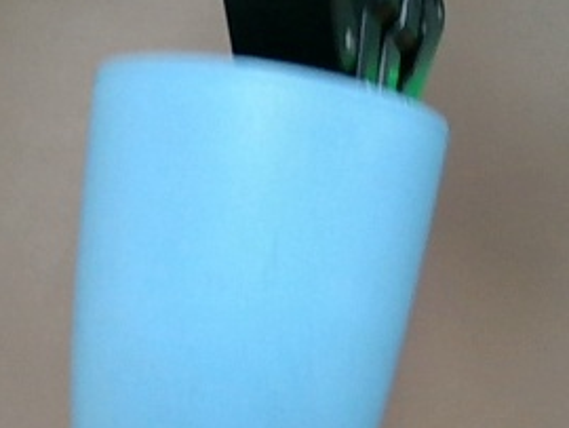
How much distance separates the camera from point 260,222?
158mm

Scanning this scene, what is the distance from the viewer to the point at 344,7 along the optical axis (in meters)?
0.227

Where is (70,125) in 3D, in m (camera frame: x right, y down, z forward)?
(-0.185, -0.075, 0.705)

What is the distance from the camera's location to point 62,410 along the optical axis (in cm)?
54.0

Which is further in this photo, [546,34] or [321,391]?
[546,34]

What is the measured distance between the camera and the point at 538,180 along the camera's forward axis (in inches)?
31.29

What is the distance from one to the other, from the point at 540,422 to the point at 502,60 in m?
0.435

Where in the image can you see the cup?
[239,327]

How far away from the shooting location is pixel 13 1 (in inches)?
31.10

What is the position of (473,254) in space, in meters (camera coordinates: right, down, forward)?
(0.163, 0.036, 0.715)

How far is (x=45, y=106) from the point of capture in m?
0.711

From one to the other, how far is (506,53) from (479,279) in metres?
0.326

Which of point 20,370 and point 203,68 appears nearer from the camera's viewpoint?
point 203,68

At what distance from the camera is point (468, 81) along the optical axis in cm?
87.1

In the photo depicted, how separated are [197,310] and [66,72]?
2.056 feet

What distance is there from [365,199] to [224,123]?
0.032 meters

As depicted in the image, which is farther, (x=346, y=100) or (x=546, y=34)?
(x=546, y=34)

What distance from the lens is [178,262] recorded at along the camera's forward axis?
16.2 centimetres
